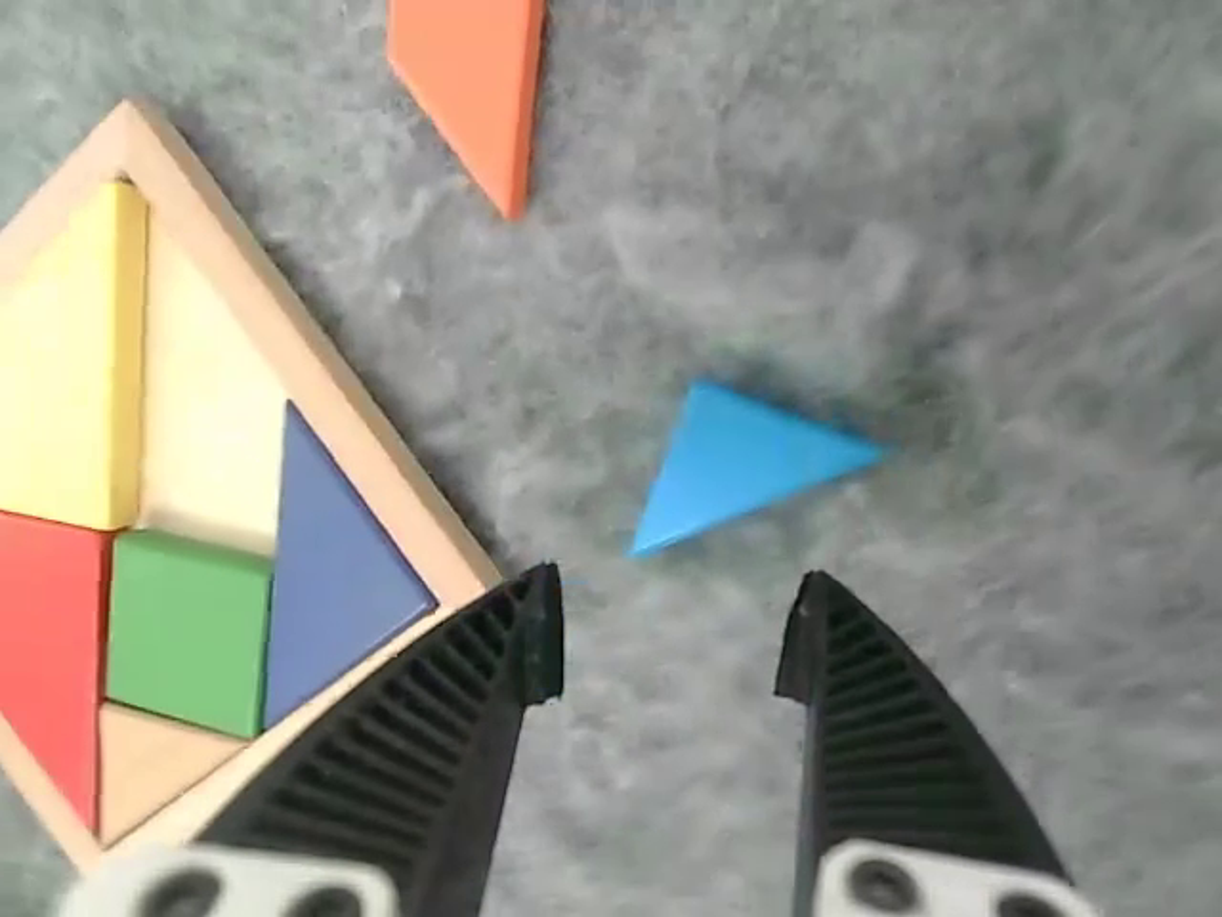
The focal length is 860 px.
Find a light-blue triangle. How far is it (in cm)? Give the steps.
Position in the image: (747, 467)
Edge pixels: (708, 380), (759, 509)
Apparent span = √((759 - 708)² + (509 - 380)²) = 139 px
True span ≈ 2.4 cm
Depth = focal length × true span / apparent span = 860 × 2.4 / 139 = 14.8 cm
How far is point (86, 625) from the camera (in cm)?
17.8
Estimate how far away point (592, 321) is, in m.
0.158
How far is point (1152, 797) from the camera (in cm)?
14.5
